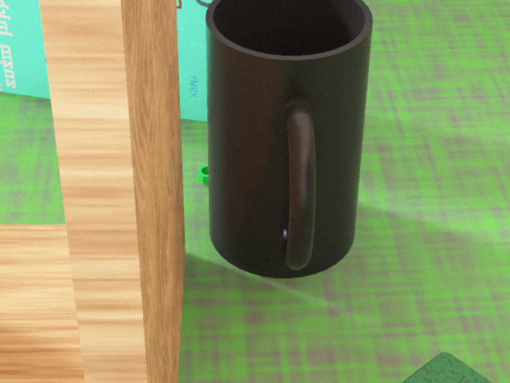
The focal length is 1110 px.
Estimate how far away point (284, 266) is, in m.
0.48
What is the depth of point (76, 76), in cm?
23.5
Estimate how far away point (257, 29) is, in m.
0.48
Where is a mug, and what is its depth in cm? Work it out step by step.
Pixel: (263, 120)
Edges: (207, 139), (362, 139)
Span in the image = 362 - 207 = 155 px
Actual span ≈ 6.4 cm
Depth = focal length * actual span / span in the image = 1110 * 6.4 / 155 = 45.8 cm
